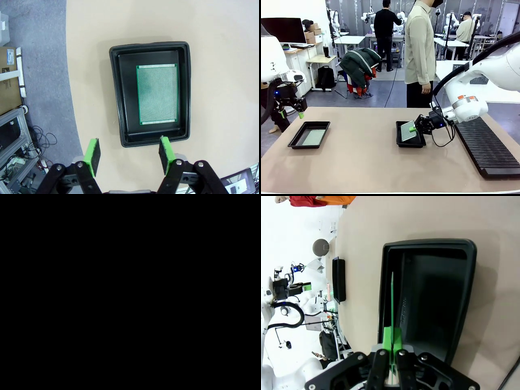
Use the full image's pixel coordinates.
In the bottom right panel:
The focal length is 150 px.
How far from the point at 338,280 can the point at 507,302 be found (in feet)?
1.741

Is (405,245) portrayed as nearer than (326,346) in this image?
Yes

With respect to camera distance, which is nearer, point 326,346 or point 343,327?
point 343,327

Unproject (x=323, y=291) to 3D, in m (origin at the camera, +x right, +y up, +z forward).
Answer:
(-1.189, 0.094, 2.398)

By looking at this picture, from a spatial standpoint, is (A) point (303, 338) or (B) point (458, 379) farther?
(A) point (303, 338)

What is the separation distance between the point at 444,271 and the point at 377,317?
204 mm

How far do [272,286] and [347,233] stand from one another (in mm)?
375

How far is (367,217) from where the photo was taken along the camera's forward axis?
32.0 cm

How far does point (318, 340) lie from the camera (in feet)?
9.174

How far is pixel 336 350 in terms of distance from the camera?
177.6 cm

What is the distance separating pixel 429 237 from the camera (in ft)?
0.540

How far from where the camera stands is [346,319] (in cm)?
60.4

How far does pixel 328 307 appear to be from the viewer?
1700mm

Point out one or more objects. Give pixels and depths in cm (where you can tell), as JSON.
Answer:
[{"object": "BCB", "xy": [392, 300]}, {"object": "tray", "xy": [463, 297], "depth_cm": 10.4}]

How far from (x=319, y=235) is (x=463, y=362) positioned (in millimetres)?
3416

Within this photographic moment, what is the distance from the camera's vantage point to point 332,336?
1.801 metres

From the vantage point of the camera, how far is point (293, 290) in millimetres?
500

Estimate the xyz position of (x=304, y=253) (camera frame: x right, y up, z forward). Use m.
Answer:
(-1.862, 0.942, 2.668)
